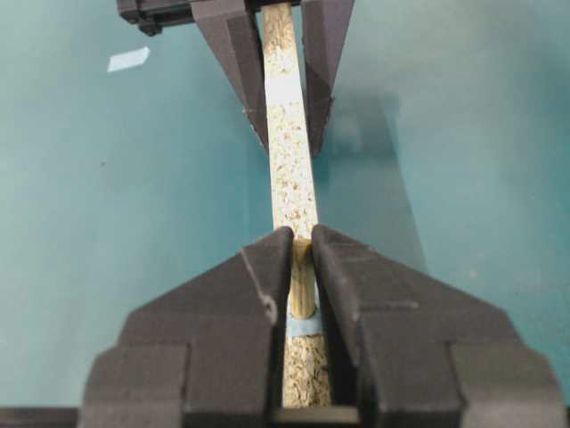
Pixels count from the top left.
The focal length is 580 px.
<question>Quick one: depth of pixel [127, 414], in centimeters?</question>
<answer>Roughly 7.9 cm from the viewpoint.</answer>
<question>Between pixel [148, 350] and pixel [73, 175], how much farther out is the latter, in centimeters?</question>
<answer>About 22.6 cm.</answer>
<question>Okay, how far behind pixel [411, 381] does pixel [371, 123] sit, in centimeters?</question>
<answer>About 22.0 cm further away.</answer>
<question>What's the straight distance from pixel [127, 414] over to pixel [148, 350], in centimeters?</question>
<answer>I'd say 0.9 cm.</answer>
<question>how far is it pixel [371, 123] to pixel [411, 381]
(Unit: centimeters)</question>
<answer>They're about 23.4 cm apart.</answer>
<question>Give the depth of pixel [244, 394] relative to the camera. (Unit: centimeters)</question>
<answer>Around 7.9 cm.</answer>
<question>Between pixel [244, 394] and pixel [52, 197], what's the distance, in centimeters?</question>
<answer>24.8 cm or so.</answer>
